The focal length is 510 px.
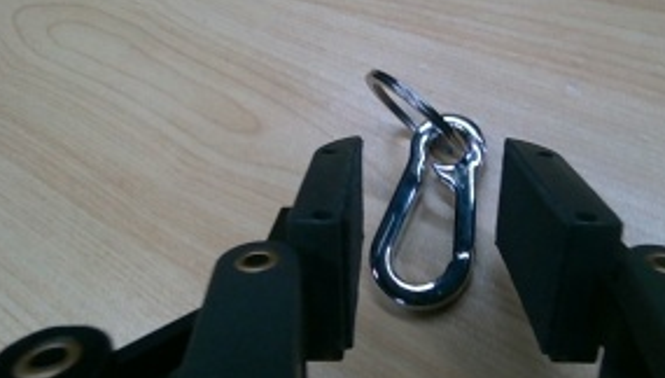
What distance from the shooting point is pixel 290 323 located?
6.0cm

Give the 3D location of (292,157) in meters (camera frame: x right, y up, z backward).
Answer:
(-0.010, 0.009, -0.141)

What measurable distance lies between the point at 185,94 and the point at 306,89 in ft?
0.129

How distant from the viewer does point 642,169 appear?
0.370 ft

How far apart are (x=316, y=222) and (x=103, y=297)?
86 millimetres

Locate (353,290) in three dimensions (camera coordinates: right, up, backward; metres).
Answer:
(0.003, -0.016, -0.079)

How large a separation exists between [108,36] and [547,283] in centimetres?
16.9

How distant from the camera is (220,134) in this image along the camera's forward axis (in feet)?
0.495

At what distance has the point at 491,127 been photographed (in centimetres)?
12.9

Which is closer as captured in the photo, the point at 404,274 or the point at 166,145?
the point at 404,274

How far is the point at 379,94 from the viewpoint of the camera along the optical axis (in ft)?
0.456

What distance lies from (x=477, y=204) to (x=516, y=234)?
2.6cm

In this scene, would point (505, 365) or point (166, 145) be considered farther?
point (166, 145)

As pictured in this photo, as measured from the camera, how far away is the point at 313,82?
0.494 feet

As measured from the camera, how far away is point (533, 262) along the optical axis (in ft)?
0.258

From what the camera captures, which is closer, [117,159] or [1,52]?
[117,159]

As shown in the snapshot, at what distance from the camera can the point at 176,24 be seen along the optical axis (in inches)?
7.00
